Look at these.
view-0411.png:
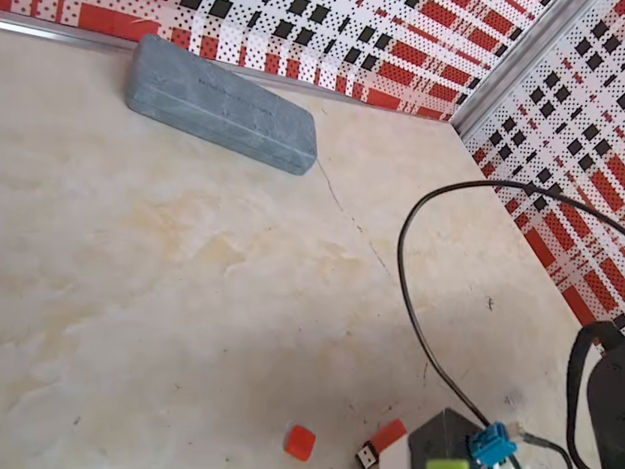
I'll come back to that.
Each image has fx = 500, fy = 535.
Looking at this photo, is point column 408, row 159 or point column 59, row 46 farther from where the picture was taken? Point column 408, row 159.
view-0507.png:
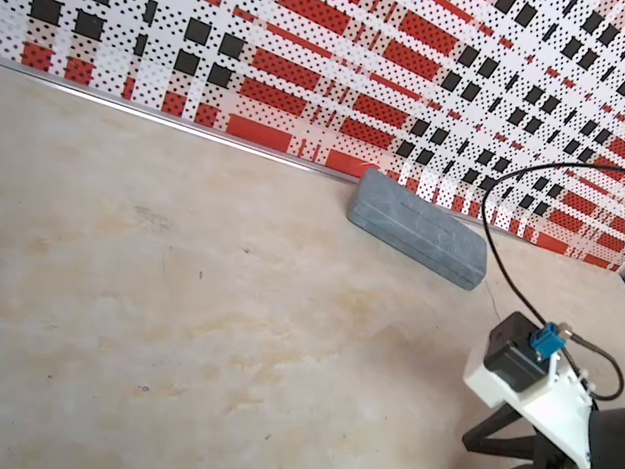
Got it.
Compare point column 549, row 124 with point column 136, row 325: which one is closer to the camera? Point column 136, row 325.
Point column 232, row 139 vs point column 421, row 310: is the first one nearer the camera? No.
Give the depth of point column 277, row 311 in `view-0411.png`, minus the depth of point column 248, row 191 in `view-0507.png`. -0.082 metres.
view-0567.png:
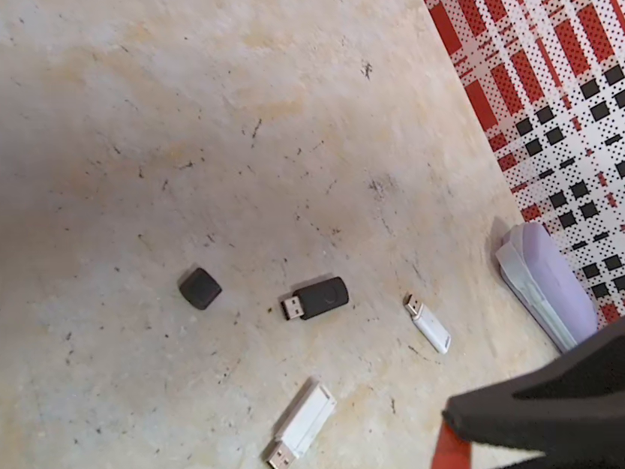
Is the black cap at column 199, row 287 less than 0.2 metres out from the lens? No.
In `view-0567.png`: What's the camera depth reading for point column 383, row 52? 0.519 metres.
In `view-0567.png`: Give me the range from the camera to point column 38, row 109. 0.282 metres.
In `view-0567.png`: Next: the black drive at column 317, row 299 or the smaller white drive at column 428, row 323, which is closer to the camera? The black drive.
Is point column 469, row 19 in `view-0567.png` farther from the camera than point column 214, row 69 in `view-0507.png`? Yes.
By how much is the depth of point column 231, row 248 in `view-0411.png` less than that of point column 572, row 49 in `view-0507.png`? 0.112 metres.
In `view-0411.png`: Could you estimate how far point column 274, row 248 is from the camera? 0.454 metres.
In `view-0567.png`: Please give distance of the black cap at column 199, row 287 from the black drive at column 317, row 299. 0.079 metres.
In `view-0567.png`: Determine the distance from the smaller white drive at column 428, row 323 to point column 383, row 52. 0.269 metres.
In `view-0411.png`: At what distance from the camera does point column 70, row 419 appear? 0.307 metres.
